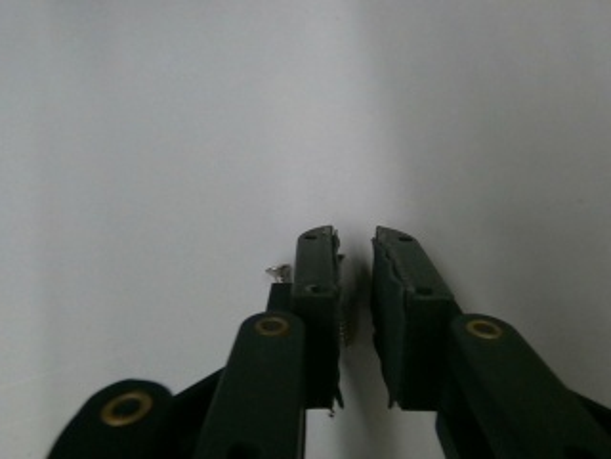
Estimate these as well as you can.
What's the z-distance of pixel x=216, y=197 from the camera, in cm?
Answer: 12.4
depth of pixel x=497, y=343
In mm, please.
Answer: 63
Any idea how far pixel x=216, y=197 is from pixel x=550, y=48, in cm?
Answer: 10.5
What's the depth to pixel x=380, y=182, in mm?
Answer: 117
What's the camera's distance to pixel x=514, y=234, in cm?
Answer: 10.8
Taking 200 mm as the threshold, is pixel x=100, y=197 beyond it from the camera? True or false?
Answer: false
